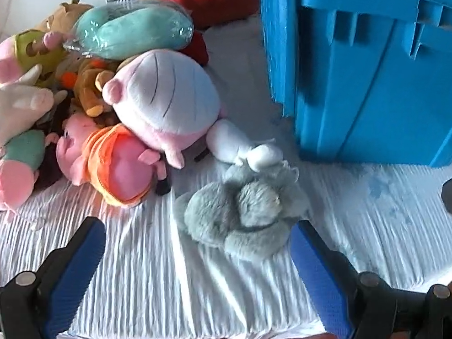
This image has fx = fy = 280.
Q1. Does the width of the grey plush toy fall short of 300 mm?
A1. Yes.

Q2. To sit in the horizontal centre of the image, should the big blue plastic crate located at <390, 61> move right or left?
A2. left

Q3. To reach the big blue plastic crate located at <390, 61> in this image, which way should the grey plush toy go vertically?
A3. up

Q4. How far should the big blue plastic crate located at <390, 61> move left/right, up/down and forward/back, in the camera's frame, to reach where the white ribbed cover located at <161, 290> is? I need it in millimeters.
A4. 263 to the left; 277 down; 68 forward

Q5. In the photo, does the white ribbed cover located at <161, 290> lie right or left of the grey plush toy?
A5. left

